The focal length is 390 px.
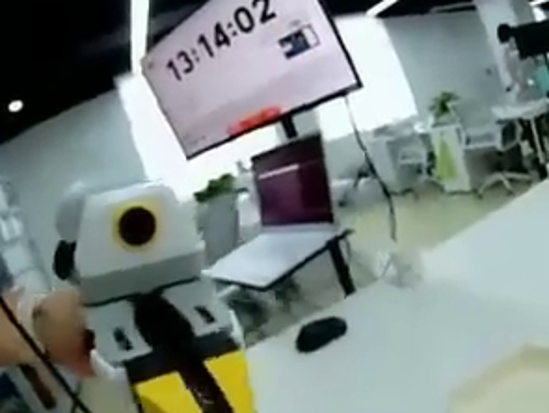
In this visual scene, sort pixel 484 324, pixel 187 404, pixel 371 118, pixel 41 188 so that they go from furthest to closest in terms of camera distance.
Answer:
pixel 371 118 > pixel 41 188 > pixel 484 324 > pixel 187 404

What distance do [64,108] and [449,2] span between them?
574.5 cm

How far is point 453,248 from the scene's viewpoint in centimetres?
84.9

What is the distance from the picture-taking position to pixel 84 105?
4.17 metres

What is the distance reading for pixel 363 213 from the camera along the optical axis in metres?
4.57

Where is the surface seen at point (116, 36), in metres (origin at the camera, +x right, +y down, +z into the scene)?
(-1.598, -1.781, 3.547)

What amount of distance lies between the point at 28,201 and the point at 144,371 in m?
4.79

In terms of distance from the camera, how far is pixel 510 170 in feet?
11.79

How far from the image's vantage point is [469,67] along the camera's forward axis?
5348 millimetres

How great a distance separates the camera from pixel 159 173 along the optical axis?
4.36 meters

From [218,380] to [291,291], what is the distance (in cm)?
286.8

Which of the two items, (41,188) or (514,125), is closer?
(514,125)

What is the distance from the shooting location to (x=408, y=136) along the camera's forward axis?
448.6cm

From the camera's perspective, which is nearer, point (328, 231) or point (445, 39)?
point (328, 231)

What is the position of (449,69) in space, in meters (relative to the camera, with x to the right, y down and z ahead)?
(2.600, -2.135, 5.309)

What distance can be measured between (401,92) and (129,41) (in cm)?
360.4

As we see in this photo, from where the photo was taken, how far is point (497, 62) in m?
5.33

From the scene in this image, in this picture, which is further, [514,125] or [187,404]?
[514,125]

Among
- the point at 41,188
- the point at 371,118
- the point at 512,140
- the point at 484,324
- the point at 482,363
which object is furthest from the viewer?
the point at 371,118

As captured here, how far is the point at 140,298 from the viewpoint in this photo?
0.22 meters

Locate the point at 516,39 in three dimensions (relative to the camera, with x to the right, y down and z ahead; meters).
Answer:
(2.357, -1.738, 3.138)

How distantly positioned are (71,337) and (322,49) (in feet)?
2.35

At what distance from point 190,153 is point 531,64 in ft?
13.29
